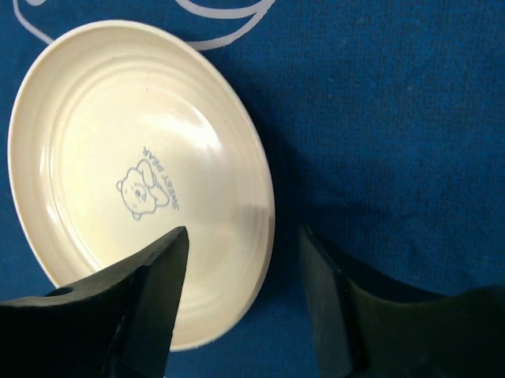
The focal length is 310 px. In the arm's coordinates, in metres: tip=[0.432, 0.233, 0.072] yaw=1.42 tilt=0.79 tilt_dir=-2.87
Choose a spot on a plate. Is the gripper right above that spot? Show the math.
Plate: at (136, 145)
Going straight down, the gripper lands at: (261, 219)
Offset right in the picture ≈ -0.088 m
Offset up in the picture ≈ 0.040 m
Picture right, in the arm's axes = (cos(yaw), sin(yaw)) = (cos(1.42), sin(1.42)) = (0.150, 0.989)
Picture up, in the arm's axes = (-sin(yaw), cos(yaw)) = (-0.989, 0.150)
Move = offset right × picture right + offset up × picture up = -0.088 × (0.150, 0.989) + 0.040 × (-0.989, 0.150) = (-0.053, -0.081) m
Target = tip + move = (0.432, 0.233) + (-0.053, -0.081) = (0.379, 0.152) m
Distance to move = √((-0.053)² + (-0.081)²) = 0.097 m
Lined up (within 0.02 m)? 0.097 ≥ 0.02, so no
